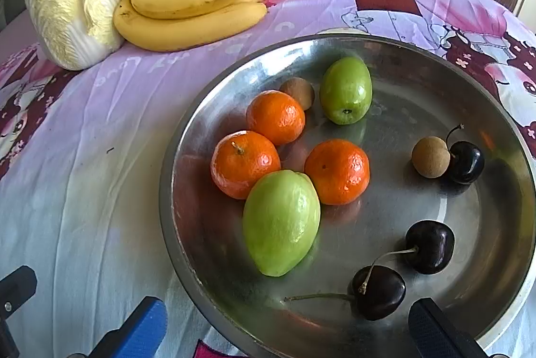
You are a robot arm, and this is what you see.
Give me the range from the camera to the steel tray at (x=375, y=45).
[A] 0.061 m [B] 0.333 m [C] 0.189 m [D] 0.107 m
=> [C]
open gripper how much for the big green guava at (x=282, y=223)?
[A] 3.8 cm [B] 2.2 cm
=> [A]
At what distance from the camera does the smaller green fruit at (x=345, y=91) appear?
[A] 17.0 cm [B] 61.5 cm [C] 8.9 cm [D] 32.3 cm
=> [A]
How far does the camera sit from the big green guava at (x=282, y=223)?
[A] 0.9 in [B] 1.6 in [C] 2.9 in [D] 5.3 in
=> [D]
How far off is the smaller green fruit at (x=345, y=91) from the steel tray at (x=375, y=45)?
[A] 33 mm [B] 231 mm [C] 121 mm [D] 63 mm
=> [D]
